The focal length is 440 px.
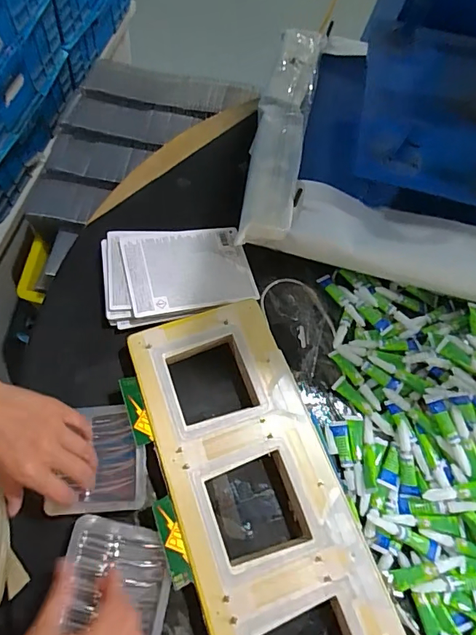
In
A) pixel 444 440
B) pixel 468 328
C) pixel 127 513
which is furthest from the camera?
pixel 468 328

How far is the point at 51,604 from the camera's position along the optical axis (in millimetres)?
358

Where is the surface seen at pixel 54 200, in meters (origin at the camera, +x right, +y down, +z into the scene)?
(-0.338, -0.216, 0.750)

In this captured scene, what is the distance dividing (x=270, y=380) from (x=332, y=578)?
7.56 inches

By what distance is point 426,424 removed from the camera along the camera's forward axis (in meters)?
0.536

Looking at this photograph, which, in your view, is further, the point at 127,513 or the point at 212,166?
the point at 212,166

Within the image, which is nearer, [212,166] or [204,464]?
[204,464]

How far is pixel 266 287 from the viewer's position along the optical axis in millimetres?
594

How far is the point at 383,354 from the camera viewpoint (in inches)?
22.23

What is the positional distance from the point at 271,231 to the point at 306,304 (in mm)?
112

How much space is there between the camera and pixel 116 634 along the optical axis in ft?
1.161

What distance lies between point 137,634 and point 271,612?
0.427 ft

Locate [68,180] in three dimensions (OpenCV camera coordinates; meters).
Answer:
(-0.311, -0.251, 0.745)

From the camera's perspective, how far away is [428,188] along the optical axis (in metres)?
0.523

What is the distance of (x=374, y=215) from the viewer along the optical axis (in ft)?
1.821

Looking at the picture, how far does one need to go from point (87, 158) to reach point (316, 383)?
572 millimetres

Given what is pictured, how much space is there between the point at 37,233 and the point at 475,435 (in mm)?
715

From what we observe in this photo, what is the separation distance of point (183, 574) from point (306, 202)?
0.424m

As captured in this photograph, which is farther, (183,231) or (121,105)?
(121,105)

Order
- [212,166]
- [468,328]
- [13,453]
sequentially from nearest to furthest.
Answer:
[13,453]
[468,328]
[212,166]

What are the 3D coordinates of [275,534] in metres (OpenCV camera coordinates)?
(0.036, 0.226, 0.502)

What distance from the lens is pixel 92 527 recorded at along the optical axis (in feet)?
1.436

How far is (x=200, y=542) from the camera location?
45.4 centimetres
